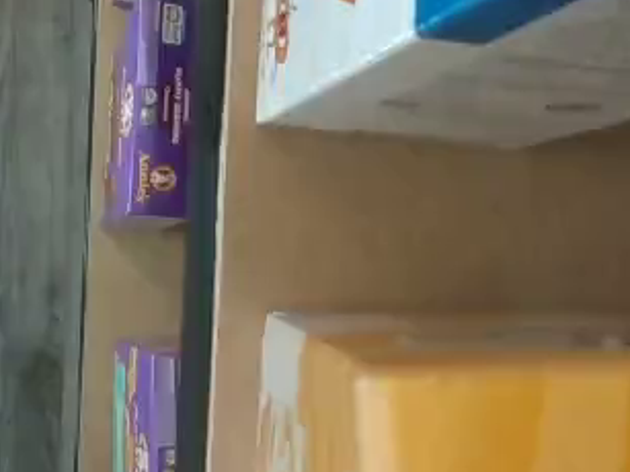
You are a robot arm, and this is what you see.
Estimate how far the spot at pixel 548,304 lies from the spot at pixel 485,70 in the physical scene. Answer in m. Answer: Just about 0.14 m.
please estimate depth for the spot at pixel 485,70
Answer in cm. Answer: Looks like 22 cm.
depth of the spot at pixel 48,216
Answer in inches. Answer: Its depth is about 41 in.
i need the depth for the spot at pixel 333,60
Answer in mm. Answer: It's roughly 244 mm from the lens.
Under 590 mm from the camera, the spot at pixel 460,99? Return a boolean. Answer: True
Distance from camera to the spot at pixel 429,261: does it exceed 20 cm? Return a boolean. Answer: True
